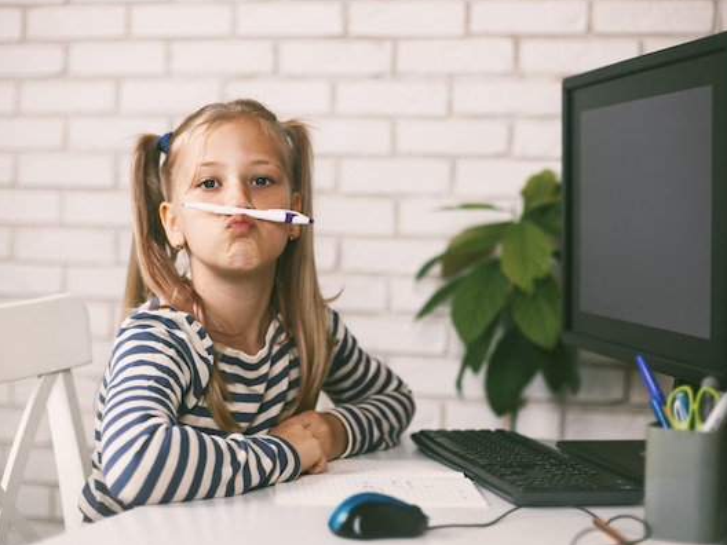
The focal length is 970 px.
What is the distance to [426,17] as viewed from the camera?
6.71 ft

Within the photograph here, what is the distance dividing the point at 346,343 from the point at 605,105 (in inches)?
22.2

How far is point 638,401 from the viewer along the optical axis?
2.00m

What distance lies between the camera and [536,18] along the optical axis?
6.59 feet

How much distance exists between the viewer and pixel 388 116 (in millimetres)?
2066

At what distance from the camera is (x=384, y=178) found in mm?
2069

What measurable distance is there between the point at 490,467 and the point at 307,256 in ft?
1.61

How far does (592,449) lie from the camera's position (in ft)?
4.46

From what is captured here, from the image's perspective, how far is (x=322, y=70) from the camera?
2090mm

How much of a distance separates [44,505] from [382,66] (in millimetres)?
1256

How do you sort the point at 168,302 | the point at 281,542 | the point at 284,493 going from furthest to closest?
the point at 168,302
the point at 284,493
the point at 281,542

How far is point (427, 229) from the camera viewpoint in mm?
2059

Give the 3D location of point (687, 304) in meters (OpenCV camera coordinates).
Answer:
(0.40, 0.04, 1.20)

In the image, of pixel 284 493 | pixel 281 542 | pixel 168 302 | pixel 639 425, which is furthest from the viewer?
pixel 639 425

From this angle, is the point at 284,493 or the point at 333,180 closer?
the point at 284,493

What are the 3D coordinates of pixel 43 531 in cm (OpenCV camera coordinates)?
(-73, 59, 223)

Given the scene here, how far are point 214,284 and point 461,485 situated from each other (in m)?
0.48

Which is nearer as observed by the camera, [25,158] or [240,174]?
[240,174]

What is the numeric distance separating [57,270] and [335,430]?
1.11 meters

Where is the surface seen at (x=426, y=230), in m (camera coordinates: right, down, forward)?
(0.13, -0.09, 2.06)

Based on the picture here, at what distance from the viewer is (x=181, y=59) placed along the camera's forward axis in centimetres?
216

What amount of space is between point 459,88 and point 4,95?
41.5 inches

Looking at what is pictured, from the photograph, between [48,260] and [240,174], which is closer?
[240,174]
